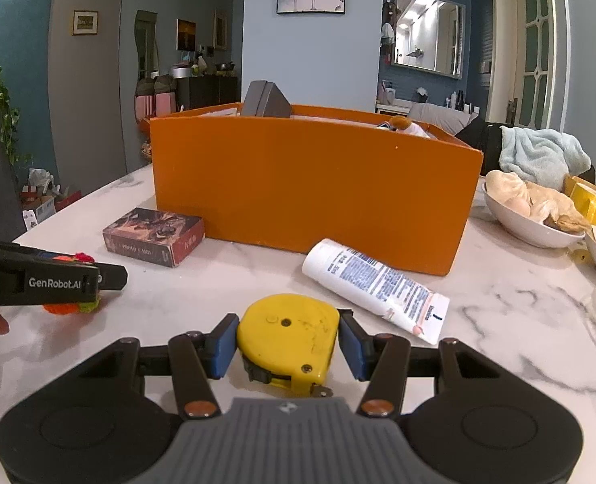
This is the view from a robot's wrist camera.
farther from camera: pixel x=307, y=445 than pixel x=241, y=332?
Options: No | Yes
No
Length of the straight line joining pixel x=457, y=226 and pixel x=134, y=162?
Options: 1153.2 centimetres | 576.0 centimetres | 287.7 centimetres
287.7 centimetres
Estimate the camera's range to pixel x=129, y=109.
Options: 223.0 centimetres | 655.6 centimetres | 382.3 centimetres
223.0 centimetres
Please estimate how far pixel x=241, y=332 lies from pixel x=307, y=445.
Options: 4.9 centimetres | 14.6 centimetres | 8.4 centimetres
8.4 centimetres
